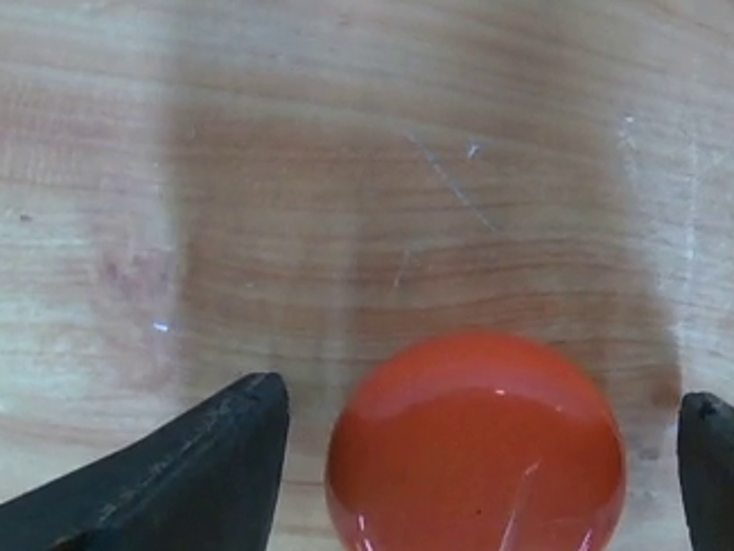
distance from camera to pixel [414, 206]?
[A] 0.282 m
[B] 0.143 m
B
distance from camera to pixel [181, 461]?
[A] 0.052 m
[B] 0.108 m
B
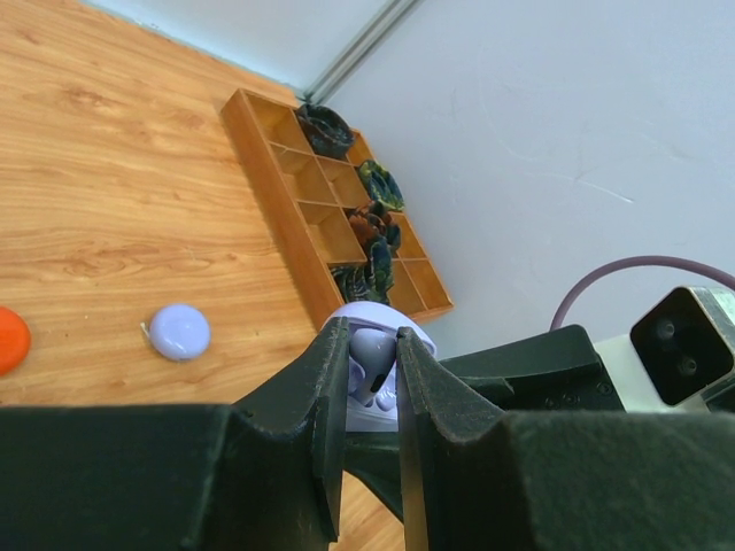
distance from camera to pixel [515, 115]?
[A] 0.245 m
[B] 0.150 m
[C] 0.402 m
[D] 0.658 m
D
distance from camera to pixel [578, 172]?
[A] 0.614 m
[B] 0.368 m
A
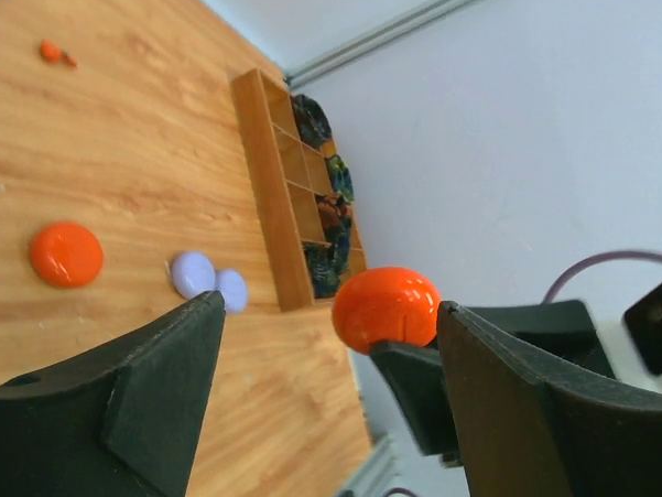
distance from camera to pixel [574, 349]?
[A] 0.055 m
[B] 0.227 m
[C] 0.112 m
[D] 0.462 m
B
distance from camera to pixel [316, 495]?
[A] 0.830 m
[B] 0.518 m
B
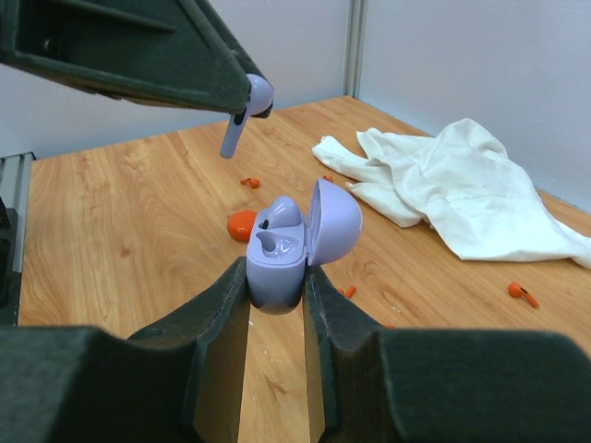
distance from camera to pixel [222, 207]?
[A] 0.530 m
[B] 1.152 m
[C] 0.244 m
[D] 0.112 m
A
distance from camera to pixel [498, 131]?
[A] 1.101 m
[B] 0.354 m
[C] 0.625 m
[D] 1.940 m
C
